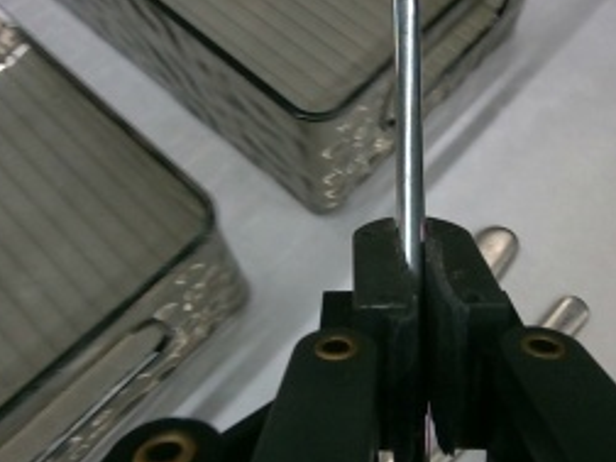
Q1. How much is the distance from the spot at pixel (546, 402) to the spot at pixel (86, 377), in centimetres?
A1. about 13.1 centimetres

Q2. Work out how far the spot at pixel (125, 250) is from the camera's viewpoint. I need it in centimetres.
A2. about 23.2 centimetres

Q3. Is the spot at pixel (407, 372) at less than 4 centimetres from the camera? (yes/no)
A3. no

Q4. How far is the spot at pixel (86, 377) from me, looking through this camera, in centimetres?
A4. about 15.3 centimetres

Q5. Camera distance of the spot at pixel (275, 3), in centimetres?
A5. about 27.6 centimetres

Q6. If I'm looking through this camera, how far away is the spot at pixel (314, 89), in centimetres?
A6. about 25.5 centimetres

